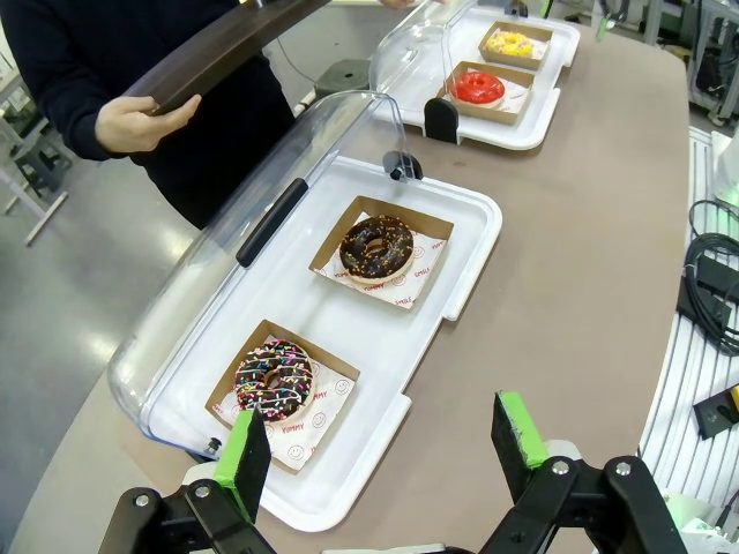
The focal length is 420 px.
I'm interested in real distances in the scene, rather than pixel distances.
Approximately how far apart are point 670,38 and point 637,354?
2.388m

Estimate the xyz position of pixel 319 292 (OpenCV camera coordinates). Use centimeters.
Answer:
(-6.3, 1.2, 52.0)

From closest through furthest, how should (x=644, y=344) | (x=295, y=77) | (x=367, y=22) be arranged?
(x=644, y=344), (x=295, y=77), (x=367, y=22)

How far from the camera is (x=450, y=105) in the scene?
570 millimetres

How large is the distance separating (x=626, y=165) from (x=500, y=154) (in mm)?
204

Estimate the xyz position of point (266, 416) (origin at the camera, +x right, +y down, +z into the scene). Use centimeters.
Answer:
(-11.1, 14.4, 42.5)

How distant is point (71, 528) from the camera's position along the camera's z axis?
4.120 ft

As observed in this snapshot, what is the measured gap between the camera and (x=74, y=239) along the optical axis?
2162mm

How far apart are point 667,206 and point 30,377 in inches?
105.37

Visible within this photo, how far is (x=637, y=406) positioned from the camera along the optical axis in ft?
1.260

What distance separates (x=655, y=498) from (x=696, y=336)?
2.143 feet

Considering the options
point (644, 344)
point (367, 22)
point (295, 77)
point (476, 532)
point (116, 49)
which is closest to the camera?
point (476, 532)

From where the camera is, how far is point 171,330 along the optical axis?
0.346 metres

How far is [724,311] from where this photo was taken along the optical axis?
519 mm

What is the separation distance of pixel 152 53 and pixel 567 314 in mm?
692

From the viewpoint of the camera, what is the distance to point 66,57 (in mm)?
436

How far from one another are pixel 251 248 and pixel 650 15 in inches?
91.92

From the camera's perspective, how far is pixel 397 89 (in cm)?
62.1

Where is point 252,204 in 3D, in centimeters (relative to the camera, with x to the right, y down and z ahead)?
(-11.3, -7.5, 38.9)

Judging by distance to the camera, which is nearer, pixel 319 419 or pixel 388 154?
pixel 319 419

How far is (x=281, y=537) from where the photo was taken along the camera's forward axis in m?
0.387

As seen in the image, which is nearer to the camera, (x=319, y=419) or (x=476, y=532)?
(x=476, y=532)

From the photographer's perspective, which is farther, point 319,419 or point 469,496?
point 319,419
